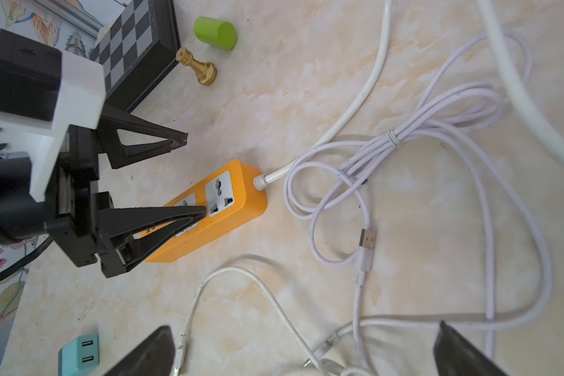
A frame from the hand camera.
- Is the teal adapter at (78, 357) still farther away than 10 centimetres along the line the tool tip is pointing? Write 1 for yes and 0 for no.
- 1
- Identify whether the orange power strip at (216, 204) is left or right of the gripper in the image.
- Left
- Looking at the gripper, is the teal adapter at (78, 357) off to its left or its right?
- Left
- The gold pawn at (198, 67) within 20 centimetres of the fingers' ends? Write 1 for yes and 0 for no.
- 0
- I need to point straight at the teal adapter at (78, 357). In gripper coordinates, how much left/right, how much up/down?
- 28.7 centimetres left, 23.5 centimetres down
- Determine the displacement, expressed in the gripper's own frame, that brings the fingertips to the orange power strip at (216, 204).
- 8.4 centimetres left, 3.1 centimetres down, 15.4 centimetres forward
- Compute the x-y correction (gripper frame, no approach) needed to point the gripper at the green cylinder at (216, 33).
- 10.9 centimetres left, 10.6 centimetres up
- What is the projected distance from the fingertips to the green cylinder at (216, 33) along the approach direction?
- 30.5 centimetres
